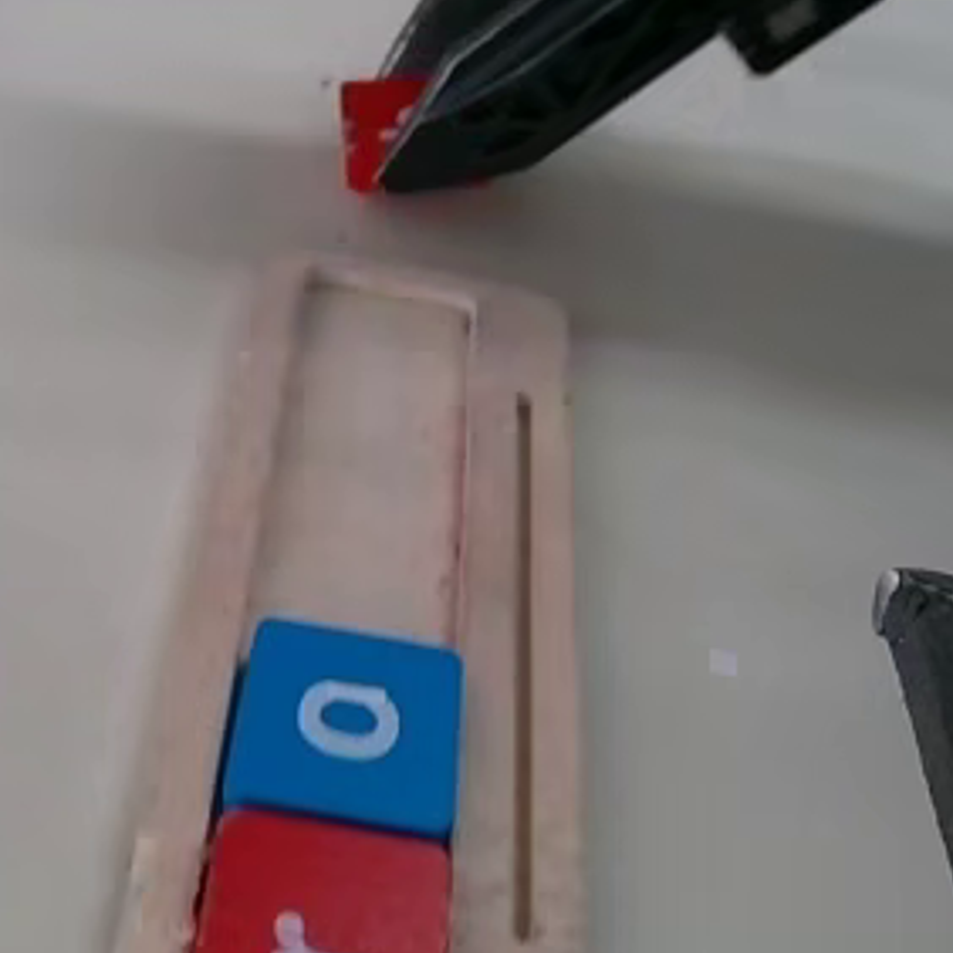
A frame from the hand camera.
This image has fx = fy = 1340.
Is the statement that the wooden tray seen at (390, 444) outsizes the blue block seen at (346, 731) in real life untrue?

No

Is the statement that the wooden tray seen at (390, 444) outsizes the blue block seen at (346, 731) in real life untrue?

No

